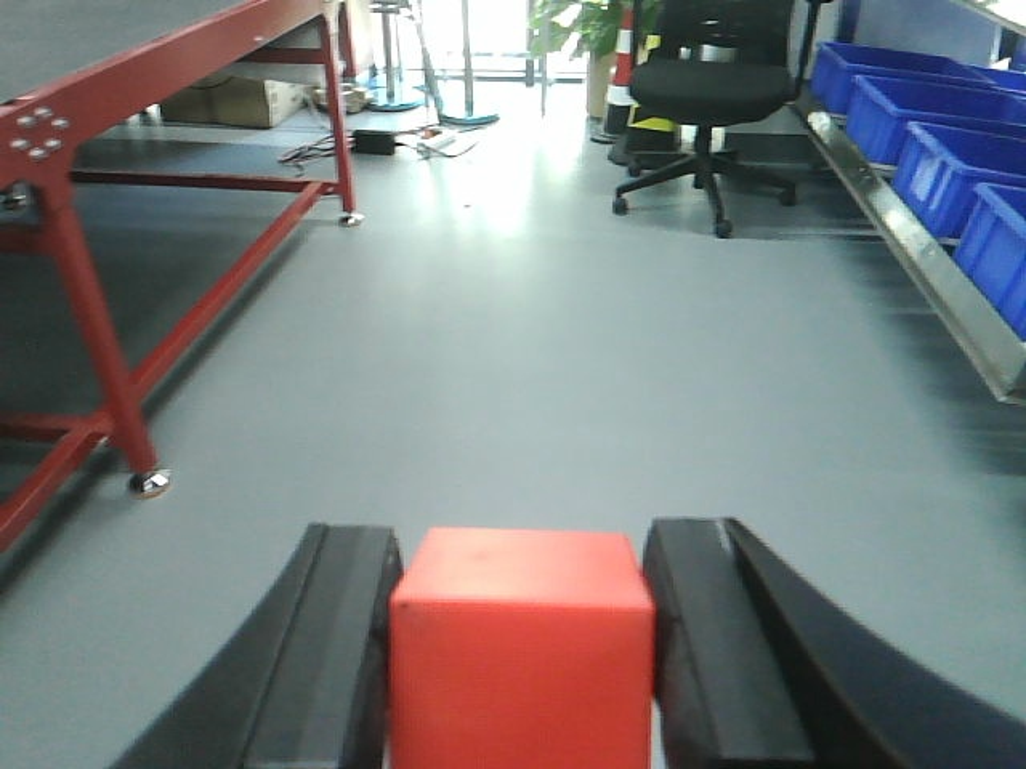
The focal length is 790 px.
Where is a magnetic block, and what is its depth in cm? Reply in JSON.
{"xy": [525, 628], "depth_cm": 9.3}
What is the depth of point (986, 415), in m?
1.777
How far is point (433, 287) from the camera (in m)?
2.328
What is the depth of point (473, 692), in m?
0.094
